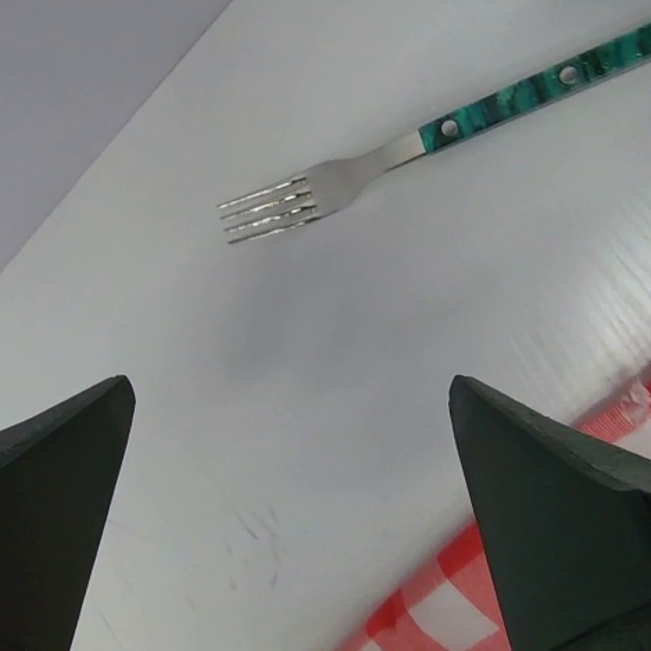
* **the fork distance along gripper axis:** 13.2 centimetres
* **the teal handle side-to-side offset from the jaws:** right 13.1 centimetres
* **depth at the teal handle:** 19.1 centimetres
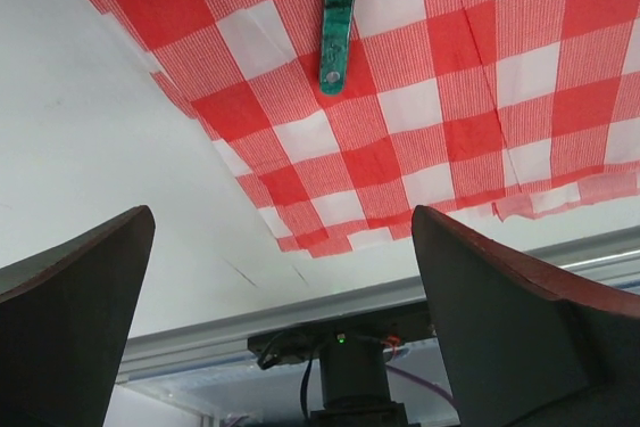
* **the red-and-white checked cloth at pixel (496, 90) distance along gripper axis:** 8.1 centimetres
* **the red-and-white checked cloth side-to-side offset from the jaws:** right 10.3 centimetres
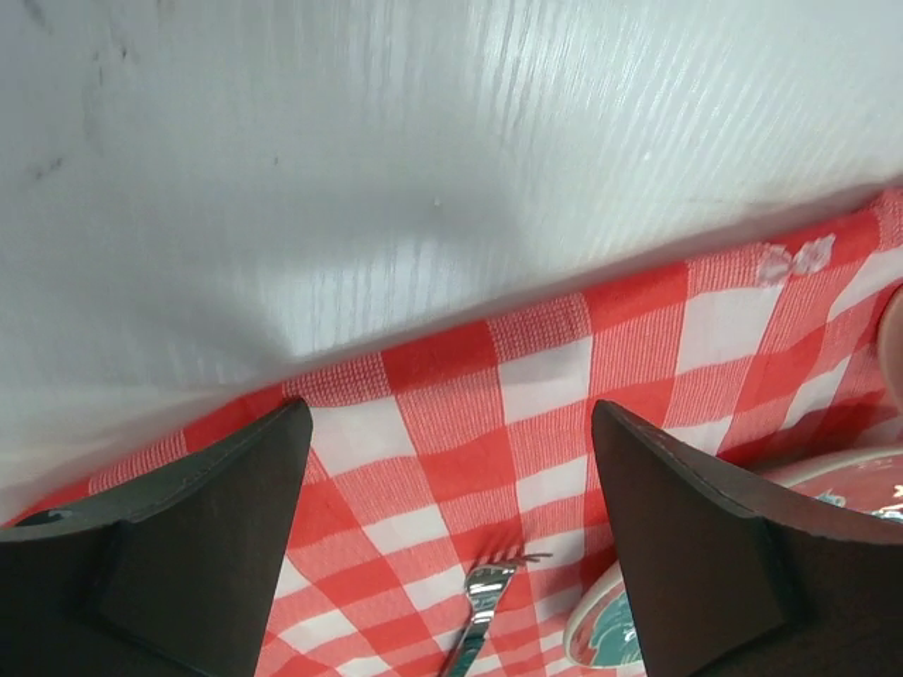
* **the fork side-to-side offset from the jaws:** right 2.4 centimetres
